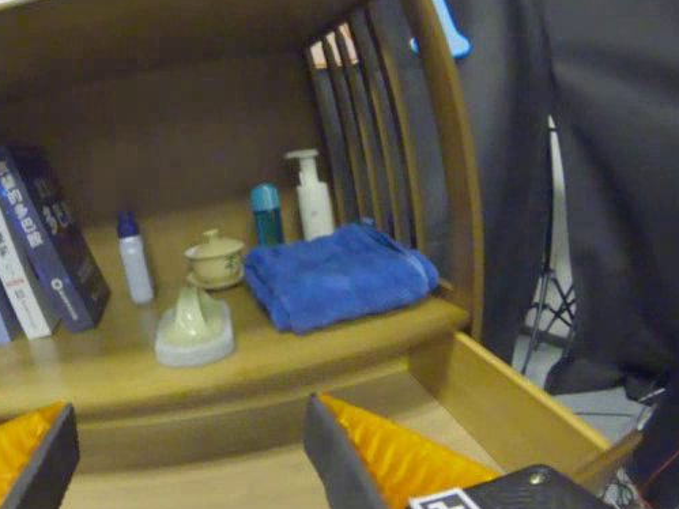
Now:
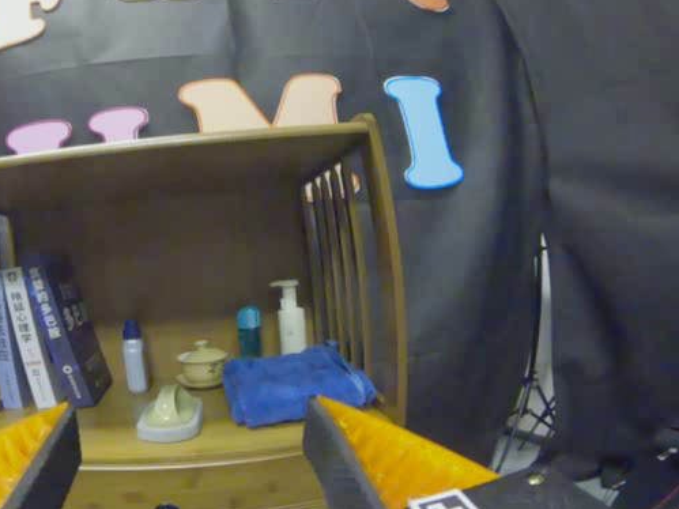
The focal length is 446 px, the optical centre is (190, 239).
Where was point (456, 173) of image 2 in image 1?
[463, 45]
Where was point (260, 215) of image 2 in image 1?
[261, 85]
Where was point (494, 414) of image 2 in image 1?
[519, 306]
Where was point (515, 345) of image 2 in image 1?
[534, 230]
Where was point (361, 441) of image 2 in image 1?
on the gripper
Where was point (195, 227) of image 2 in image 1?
[187, 106]
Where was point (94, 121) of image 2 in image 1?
hidden
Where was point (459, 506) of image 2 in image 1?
on the gripper
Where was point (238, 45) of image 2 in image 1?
out of view
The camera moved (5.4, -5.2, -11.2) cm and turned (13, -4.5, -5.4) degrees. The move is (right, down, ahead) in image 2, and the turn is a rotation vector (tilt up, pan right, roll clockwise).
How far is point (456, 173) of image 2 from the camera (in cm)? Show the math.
Match in image 1: (463, 45)
Lens distortion: too large to triangulate
Depth ≈ 86.1 cm
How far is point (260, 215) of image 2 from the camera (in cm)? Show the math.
Match in image 1: (261, 85)
Lens distortion: too large to triangulate
Depth ≈ 78.7 cm
